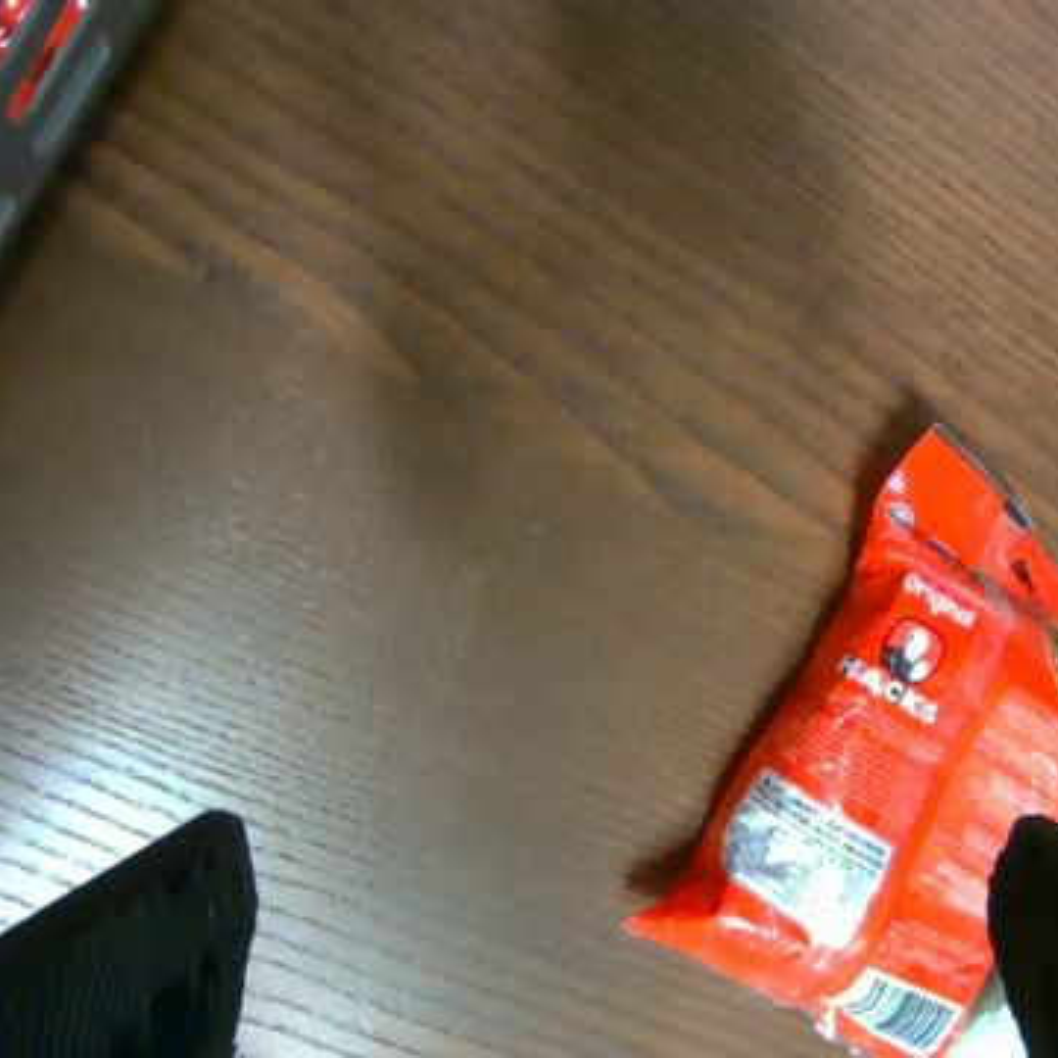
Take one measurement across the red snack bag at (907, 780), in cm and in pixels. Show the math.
Actual span ≈ 15.5 cm
Edges: (779, 1000), (1042, 551)
Span in pixels = √((1042 − 779)² + (1000 − 551)²) = 520 px
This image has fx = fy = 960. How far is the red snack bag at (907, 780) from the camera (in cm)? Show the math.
Distance = focal length × actual span ÷ span in pixels = 960 × 15.5 ÷ 520 = 28.6 cm
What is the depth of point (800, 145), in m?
0.282
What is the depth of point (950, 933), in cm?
26.9
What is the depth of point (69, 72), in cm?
17.3
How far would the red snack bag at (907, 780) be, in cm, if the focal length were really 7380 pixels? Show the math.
Distance = focal length × actual span ÷ span in pixels = 7380 × 15.5 ÷ 520 = 220.0 cm
